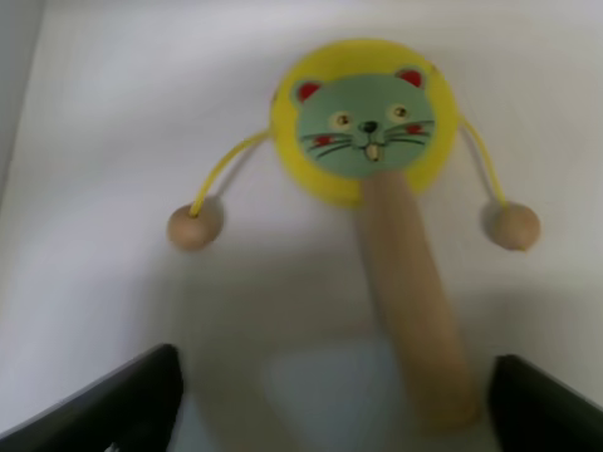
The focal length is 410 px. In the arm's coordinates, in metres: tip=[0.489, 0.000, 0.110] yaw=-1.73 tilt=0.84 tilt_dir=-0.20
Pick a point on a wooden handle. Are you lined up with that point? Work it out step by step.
Wooden handle: at (410, 308)
Where the gripper would land if it went straight down: (347, 348)
Gap right in the image ≈ 0.016 m
Gap up in the image ≈ 0.012 m
Image right, in the arm's axes = (cos(yaw), sin(yaw)) = (cos(-1.73), sin(-1.73)) = (-0.159, -0.987)
Image up, in the arm's axes = (-sin(yaw), cos(yaw)) = (0.987, -0.159)
Move = gap right * image right + gap up * image up = 0.016 * (-0.159, -0.987) + 0.012 * (0.987, -0.159) = (0.009, -0.018) m
New position = tip + move = (0.489, 0.000) + (0.009, -0.018) = (0.498, -0.018) m
Distance to move = sqrt(0.009^2 + (-0.018)^2) = 0.02012 m
Lined up (within 0.02 m)? 0.02012 >= 0.02, so no
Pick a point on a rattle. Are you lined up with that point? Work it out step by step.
Rattle: at (367, 132)
Where the gripper would land if it went straight down: (347, 348)
Gap right in the image ≈ 0.005 m
Gap up in the image ≈ 0.063 m
Image right, in the arm's axes = (cos(yaw), sin(yaw)) = (cos(-1.73), sin(-1.73)) = (-0.159, -0.987)
Image up, in the arm's axes = (-sin(yaw), cos(yaw)) = (0.987, -0.159)
Move = gap right * image right + gap up * image up = 0.005 * (-0.159, -0.987) + 0.063 * (0.987, -0.159) = (0.061, -0.015) m
New position = tip + move = (0.489, 0.000) + (0.061, -0.015) = (0.550, -0.015) m
Distance to move = sqrt(0.061^2 + (-0.015)^2) = 0.063 m
Lined up (within 0.02 m)? 0.063 >= 0.02, so no
